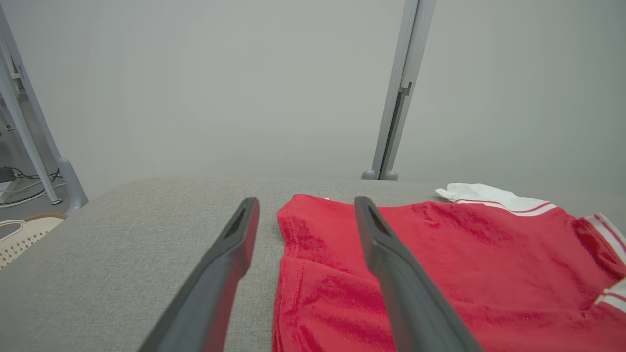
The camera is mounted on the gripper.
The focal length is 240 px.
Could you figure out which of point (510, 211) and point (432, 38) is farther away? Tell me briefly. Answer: Point (432, 38).
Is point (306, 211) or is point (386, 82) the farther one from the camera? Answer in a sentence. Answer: Point (386, 82) is further away.
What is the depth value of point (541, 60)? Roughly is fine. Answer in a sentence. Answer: It's 612 mm away.
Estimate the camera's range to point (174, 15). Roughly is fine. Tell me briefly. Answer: 548 mm from the camera.
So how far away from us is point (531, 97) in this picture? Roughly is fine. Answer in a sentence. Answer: I'd say 660 mm.
